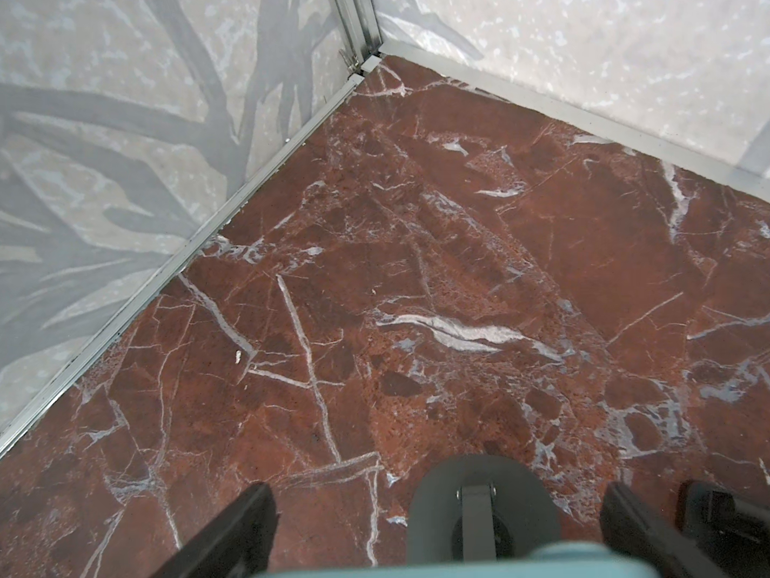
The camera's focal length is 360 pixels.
In the wrist cam, what up/down offset separates the end effector's pointing axis from the round-based stand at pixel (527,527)?
Answer: On the wrist cam picture, the round-based stand is away from where the fingers aim, vertically, by 99 millimetres down.
Say whether the arm needs to shift left or right to align with the round-based stand.
Answer: The round-based stand is positioned to the gripper's right.
If we only count the gripper's forward direction, how far is the round-based stand from the fingertips?
Answer: Along the gripper's pointing direction, the round-based stand lies ahead of the fingertips by 59 millimetres.
